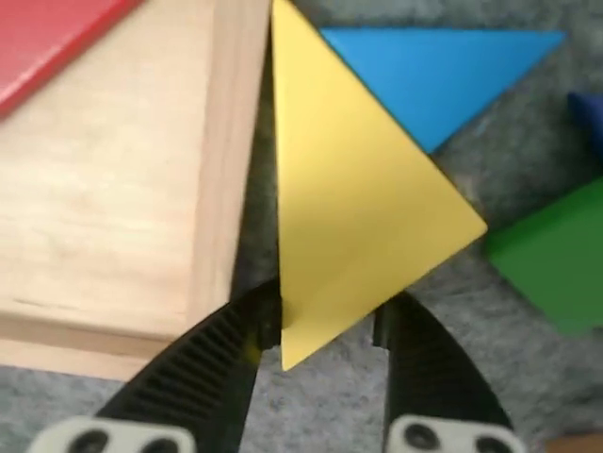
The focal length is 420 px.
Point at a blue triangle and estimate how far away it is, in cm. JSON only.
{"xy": [443, 66], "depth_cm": 8.6}
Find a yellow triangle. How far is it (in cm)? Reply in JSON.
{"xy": [349, 198], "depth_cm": 9.9}
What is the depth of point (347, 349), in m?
0.126
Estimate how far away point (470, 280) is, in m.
0.115
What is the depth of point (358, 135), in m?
0.092
